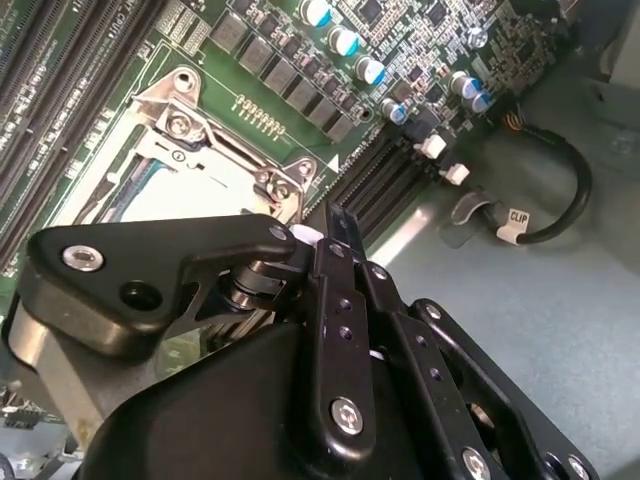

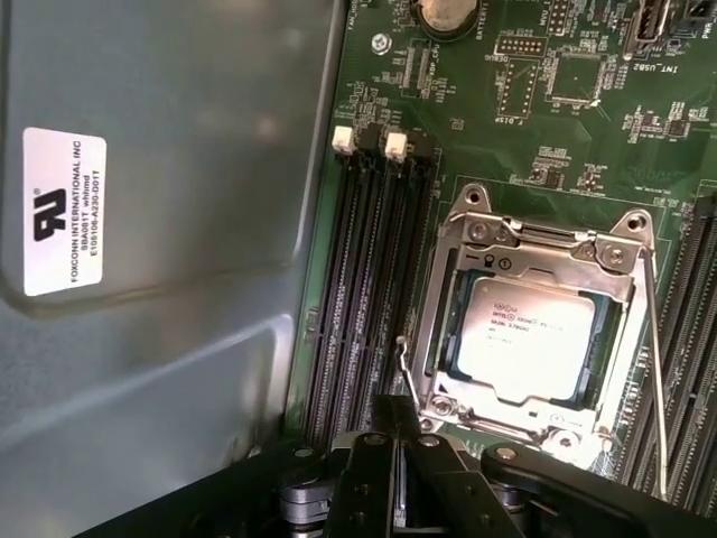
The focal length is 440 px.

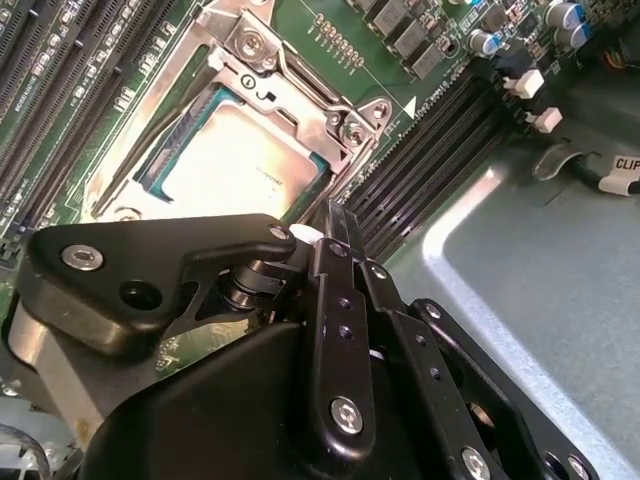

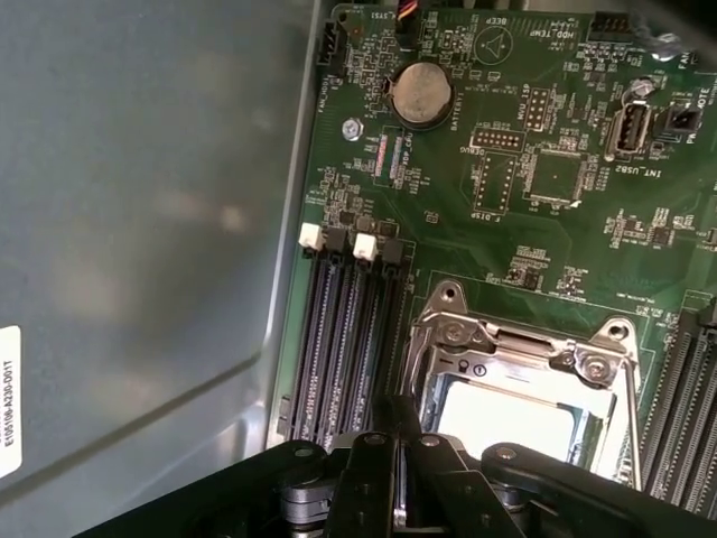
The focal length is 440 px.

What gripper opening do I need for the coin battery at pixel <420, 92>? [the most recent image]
~2.1 centimetres
